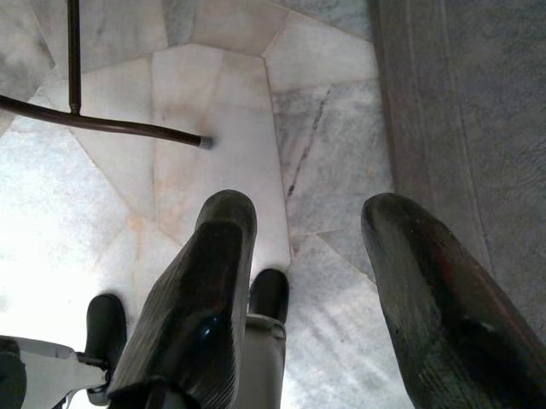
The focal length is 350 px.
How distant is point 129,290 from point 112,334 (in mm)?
83

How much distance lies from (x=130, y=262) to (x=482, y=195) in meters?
0.601

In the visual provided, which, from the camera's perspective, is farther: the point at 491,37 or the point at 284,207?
the point at 284,207

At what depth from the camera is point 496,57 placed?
10.15 inches

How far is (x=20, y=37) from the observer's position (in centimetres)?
74.5

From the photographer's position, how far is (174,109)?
70.5 cm

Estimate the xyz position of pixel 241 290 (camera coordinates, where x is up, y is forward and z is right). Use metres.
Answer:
(-0.018, 0.068, -0.006)

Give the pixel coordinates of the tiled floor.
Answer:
(222, 110)

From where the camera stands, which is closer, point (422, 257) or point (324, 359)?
point (422, 257)

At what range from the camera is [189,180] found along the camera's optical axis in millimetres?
682

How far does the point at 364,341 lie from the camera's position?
637 millimetres

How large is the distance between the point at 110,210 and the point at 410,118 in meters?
0.573

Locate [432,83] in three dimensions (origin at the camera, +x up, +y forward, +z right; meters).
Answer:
(0.108, 0.318, 0.149)

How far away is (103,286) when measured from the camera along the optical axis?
66.6 centimetres

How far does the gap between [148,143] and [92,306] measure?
32.9 centimetres

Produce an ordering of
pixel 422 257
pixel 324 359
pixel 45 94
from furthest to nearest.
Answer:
pixel 45 94, pixel 324 359, pixel 422 257

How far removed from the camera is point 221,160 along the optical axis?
68.4cm

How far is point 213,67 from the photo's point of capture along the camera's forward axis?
2.338 feet
